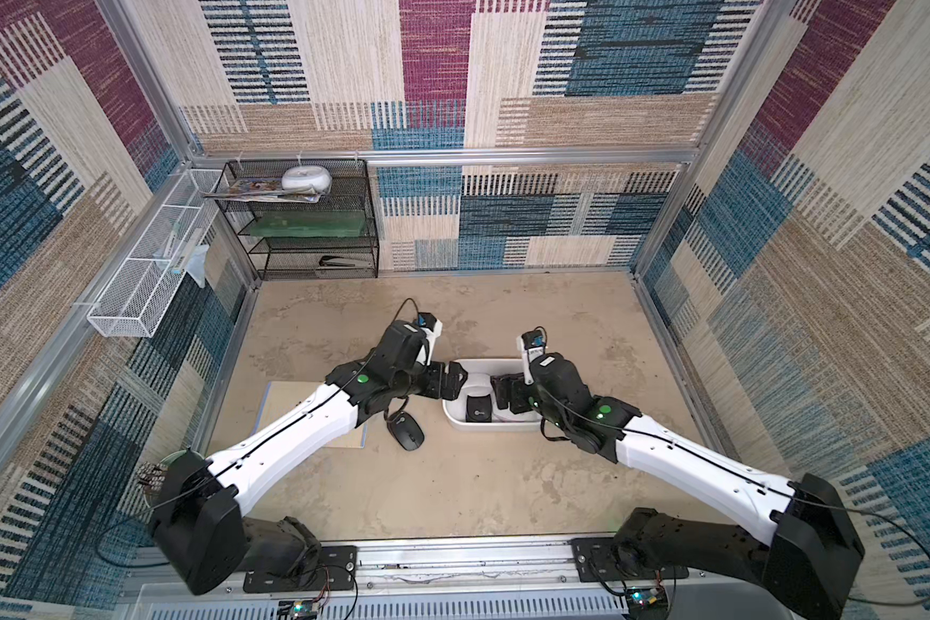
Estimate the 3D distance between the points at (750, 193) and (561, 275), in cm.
49.0
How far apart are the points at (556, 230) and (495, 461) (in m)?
0.67
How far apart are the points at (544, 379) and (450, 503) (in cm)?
37.9
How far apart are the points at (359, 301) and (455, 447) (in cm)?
50.2
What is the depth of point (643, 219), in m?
1.13
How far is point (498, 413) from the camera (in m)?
0.93
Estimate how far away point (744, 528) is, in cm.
45.6
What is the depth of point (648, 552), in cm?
62.7
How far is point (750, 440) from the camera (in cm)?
85.4
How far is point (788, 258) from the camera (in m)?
0.75
